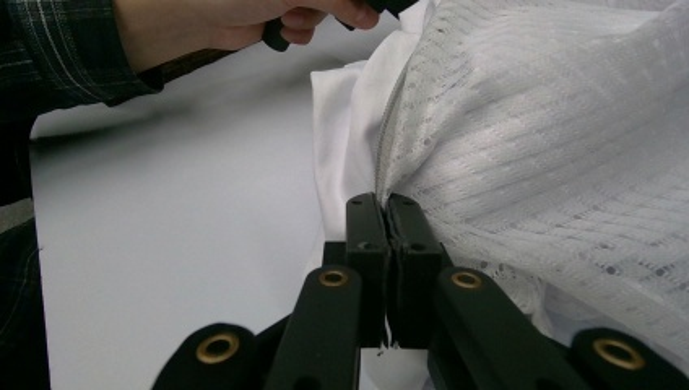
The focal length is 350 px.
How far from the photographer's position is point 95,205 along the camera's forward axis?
0.246 m

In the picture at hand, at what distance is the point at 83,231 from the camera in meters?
0.230

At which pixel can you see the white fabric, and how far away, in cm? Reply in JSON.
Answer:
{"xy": [527, 163], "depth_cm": 10.3}

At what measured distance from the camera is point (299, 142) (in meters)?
0.252

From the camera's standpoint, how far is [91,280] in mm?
202

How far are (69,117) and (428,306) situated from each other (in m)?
0.403

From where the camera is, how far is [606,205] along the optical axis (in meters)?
0.106

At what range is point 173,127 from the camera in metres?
0.297

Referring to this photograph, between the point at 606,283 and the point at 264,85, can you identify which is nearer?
the point at 606,283

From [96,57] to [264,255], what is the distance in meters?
0.193

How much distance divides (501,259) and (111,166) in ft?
0.949

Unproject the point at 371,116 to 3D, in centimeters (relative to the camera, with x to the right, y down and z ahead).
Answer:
(1.0, -2.9, 13.2)

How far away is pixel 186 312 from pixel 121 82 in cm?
19.2

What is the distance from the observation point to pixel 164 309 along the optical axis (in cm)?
18.0

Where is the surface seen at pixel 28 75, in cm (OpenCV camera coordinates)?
(-22.4, -8.5, 25.0)

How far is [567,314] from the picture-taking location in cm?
13.6

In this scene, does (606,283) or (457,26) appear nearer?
(606,283)

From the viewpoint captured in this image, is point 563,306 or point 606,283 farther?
point 563,306
